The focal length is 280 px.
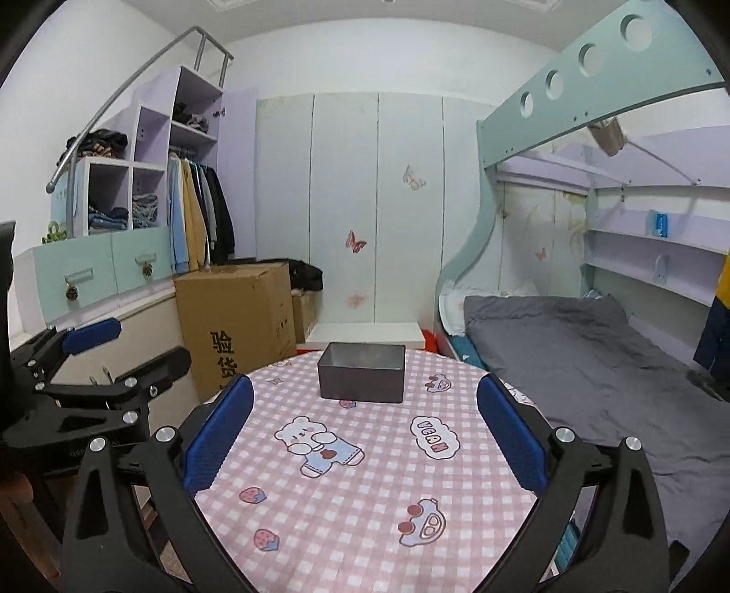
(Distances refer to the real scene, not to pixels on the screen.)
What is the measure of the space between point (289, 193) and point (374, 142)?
0.587m

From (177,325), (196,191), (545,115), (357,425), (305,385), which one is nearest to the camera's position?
(357,425)

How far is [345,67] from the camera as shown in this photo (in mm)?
1357

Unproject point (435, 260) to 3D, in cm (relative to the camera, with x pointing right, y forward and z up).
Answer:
(42.9, 163.3, 22.3)

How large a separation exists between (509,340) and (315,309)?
3.684 ft

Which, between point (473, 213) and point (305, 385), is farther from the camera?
point (473, 213)

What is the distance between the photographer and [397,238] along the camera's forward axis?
63.48 inches

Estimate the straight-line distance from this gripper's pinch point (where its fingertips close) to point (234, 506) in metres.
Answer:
0.263

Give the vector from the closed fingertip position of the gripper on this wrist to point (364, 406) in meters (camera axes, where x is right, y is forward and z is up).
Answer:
(0.001, 0.309, -0.141)

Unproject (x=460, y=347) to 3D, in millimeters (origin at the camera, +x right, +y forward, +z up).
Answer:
(459, 1264, -236)

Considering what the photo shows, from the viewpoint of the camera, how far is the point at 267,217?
1.603 meters

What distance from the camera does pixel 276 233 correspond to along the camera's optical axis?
1.627m

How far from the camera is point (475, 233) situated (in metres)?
1.554

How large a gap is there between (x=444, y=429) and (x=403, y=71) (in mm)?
1908

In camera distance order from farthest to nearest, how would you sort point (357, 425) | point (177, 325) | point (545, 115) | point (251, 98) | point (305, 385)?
point (251, 98) → point (177, 325) → point (545, 115) → point (305, 385) → point (357, 425)

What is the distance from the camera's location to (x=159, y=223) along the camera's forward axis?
104.7 cm

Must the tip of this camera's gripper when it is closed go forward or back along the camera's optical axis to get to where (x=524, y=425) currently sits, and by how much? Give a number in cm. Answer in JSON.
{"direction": "back", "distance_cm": 5.3}

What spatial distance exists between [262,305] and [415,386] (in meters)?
0.700

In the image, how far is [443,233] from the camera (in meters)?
1.589

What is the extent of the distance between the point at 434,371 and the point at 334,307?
1232 millimetres

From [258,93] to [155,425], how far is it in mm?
1962

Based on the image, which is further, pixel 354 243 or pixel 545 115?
pixel 354 243

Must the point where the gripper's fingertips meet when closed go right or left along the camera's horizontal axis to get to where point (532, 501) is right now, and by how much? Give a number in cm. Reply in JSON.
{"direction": "right", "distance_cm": 19.1}

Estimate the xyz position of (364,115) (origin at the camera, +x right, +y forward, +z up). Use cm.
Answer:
(0.7, 143.3, 108.6)

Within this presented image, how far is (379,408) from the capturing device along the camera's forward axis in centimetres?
43.2

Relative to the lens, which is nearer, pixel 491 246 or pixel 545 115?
pixel 545 115

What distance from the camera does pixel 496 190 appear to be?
1.484 metres
